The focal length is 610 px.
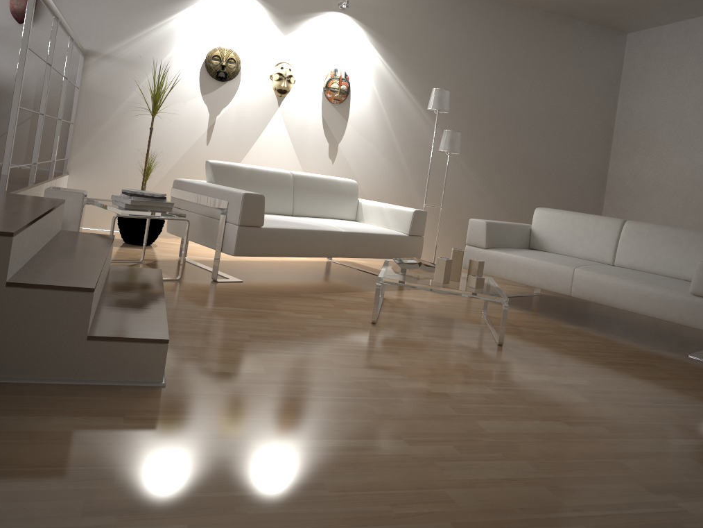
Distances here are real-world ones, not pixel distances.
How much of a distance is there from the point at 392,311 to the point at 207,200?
137 centimetres

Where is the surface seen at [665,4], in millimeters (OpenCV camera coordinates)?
(2977, -2431, 5434)

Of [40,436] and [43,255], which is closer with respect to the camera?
[40,436]

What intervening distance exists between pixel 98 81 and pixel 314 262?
2383mm

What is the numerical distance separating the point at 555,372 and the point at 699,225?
3.62 metres

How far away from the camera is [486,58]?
604cm

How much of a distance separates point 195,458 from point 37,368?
2.19 ft

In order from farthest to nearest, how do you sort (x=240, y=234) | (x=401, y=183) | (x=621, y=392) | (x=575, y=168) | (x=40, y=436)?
(x=575, y=168)
(x=401, y=183)
(x=240, y=234)
(x=621, y=392)
(x=40, y=436)

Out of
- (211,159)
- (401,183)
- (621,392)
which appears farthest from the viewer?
(401,183)

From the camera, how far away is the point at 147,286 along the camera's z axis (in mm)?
2762

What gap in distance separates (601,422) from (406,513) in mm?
1149

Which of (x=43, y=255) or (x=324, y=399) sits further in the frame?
(x=43, y=255)

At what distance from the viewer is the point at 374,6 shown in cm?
557

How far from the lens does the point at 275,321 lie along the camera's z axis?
3.10m

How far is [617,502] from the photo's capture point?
1765mm

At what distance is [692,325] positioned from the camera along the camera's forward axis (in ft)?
11.7

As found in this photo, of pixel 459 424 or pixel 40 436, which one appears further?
pixel 459 424

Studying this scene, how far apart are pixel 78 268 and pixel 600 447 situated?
1894mm

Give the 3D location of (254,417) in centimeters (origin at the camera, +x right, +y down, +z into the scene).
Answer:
(-30, 46, 195)

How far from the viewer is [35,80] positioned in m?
4.80

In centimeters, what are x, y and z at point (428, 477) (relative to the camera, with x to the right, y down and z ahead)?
(21, 56, 174)

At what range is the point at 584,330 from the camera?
13.2 ft

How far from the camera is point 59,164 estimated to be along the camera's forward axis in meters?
4.99
